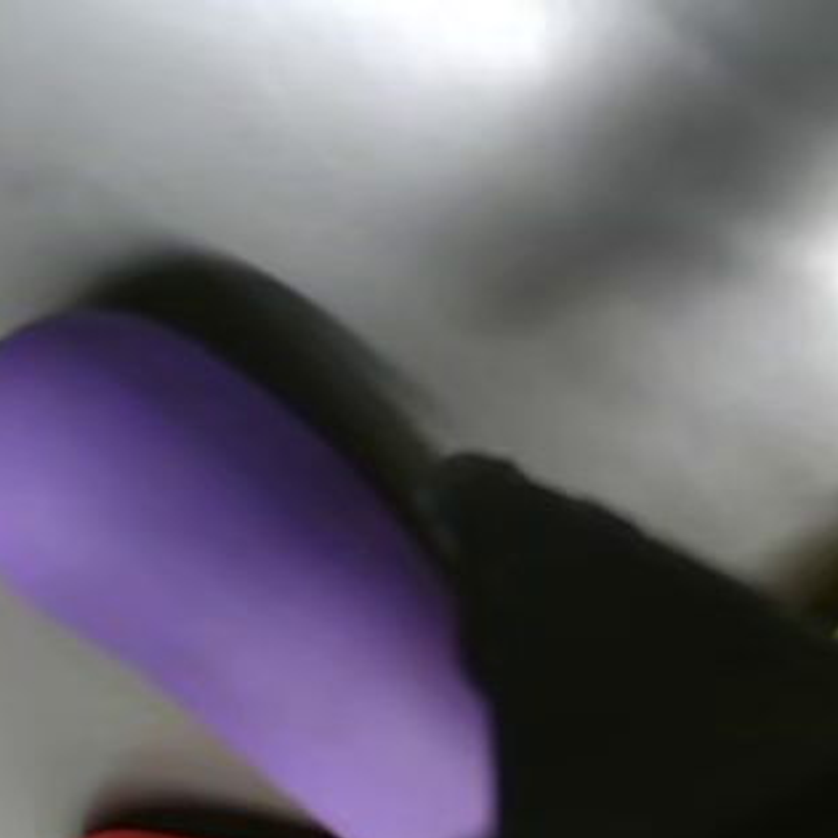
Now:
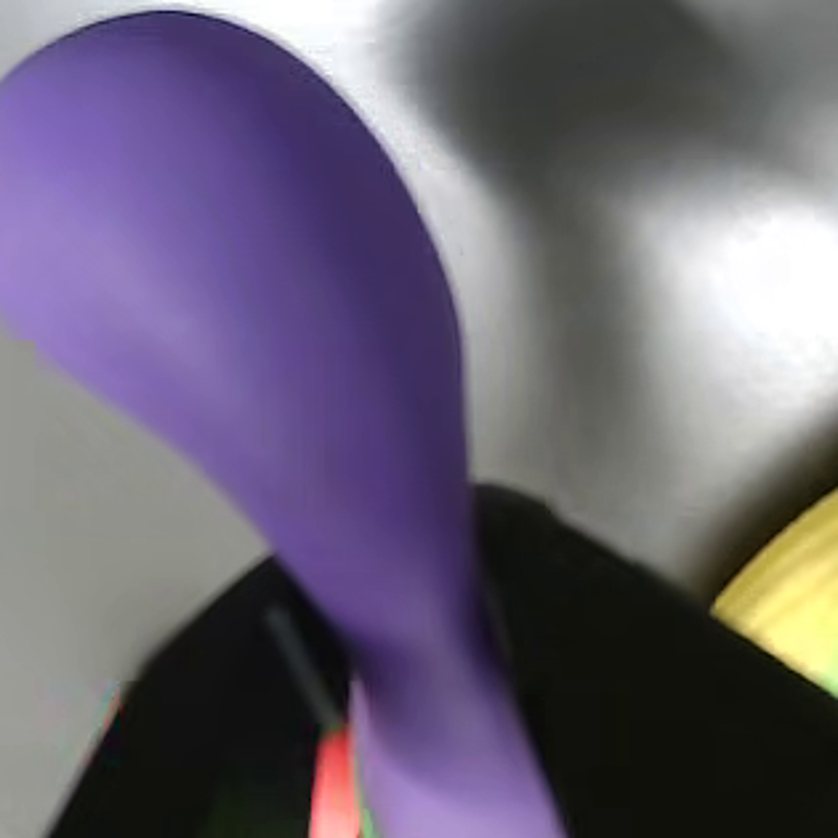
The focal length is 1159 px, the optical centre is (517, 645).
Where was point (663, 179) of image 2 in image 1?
[580, 308]
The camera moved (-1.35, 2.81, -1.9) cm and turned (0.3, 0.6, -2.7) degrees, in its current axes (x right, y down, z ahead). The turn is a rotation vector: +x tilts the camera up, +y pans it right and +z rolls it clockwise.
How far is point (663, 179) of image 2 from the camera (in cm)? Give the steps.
Same point in image 1: (580, 308)
Lens distortion: too large to triangulate
Estimated depth ≈ 15.8 cm
